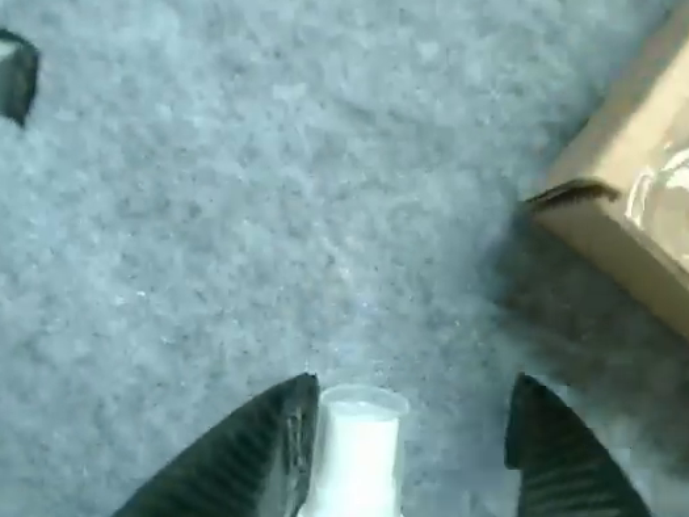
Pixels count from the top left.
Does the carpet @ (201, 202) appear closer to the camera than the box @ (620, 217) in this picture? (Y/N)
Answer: N
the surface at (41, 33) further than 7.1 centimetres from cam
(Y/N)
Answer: Y
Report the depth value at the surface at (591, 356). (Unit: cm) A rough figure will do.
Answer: 12 centimetres
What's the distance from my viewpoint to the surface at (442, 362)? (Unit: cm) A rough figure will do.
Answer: 12 centimetres
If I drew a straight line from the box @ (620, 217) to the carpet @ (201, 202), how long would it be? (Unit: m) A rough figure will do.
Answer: 0.08 metres
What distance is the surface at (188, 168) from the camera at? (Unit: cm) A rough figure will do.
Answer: 13 centimetres
